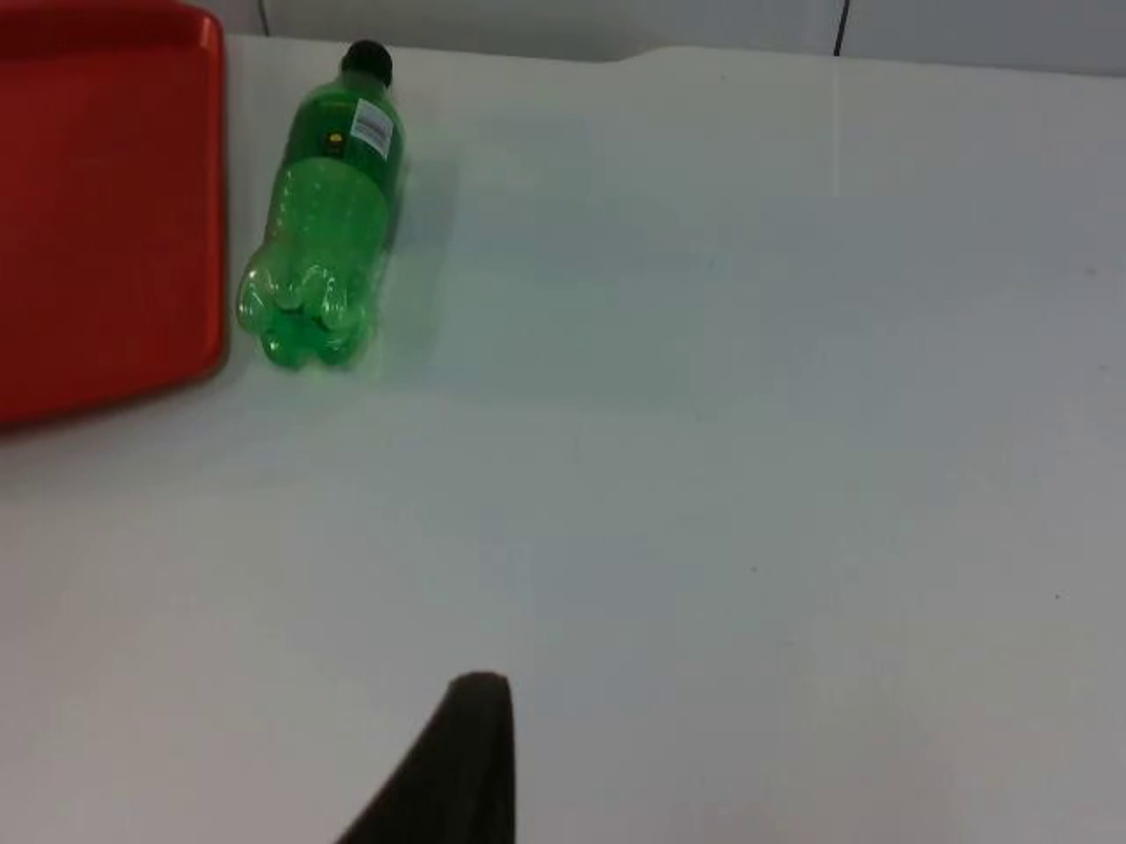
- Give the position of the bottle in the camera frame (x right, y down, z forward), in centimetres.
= (-11.5, -7.9, 49.2)
